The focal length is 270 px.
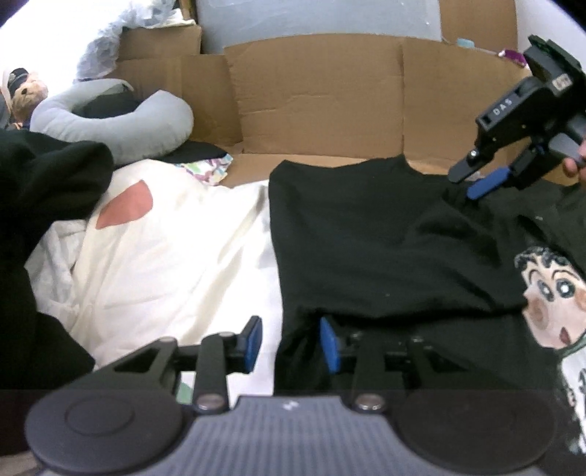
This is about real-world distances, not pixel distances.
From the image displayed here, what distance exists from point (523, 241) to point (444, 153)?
227 millimetres

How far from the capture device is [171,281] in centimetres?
21.3

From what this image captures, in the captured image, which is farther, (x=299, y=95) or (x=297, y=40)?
(x=299, y=95)

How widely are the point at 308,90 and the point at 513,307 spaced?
0.413m

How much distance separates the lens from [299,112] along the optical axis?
418 millimetres

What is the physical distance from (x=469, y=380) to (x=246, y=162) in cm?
47.0

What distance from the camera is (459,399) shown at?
0.051 metres

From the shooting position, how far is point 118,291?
0.650ft

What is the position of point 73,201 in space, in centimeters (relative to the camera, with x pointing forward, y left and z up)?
(18.9, 20.6, 4.9)

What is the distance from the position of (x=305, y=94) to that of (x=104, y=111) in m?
0.324

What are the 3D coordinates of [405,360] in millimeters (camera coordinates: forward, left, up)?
(82, -39, -37)

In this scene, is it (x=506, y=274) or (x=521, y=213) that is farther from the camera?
(x=521, y=213)

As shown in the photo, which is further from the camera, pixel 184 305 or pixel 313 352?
pixel 184 305

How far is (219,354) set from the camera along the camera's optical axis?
8.4 centimetres

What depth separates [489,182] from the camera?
228mm

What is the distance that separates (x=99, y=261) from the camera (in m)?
0.209

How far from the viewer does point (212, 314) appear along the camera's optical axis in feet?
0.626

